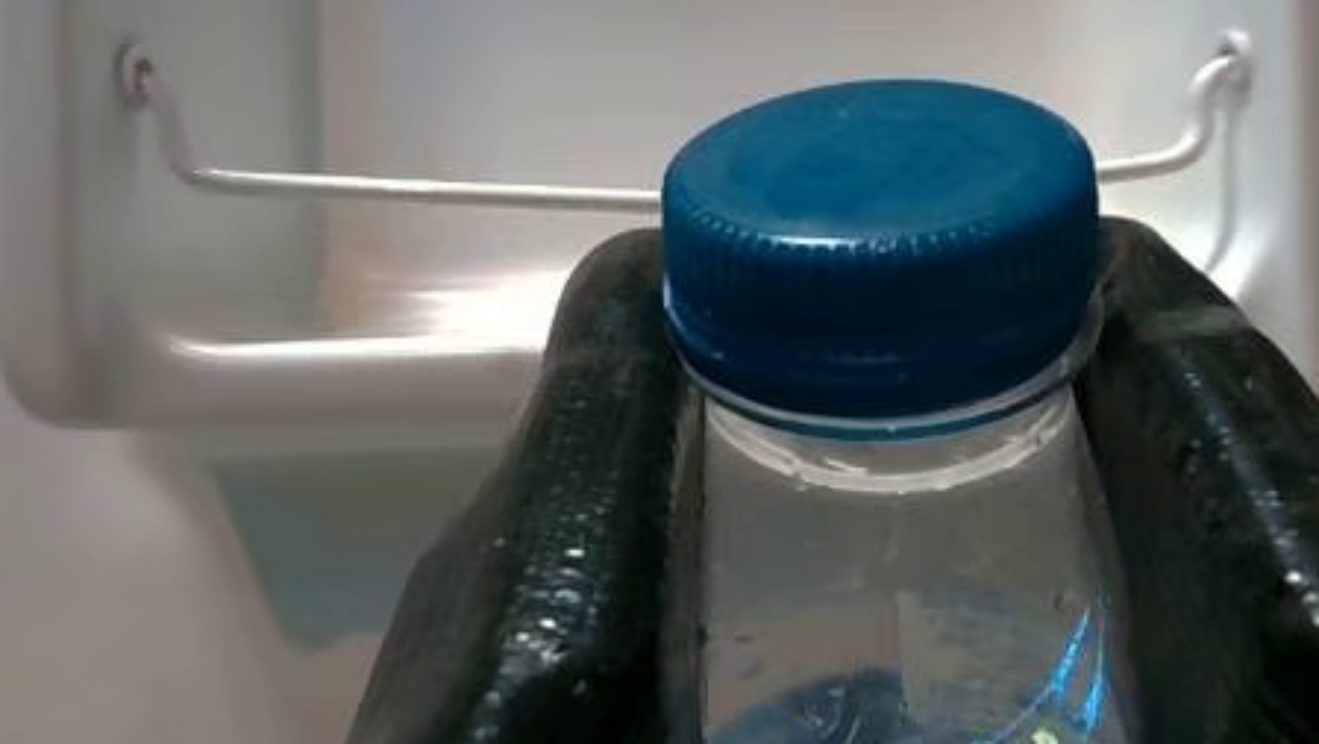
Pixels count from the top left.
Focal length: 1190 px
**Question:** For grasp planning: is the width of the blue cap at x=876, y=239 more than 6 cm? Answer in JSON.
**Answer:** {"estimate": false}

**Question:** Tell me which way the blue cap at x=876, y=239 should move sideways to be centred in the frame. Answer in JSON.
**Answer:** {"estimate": "left"}

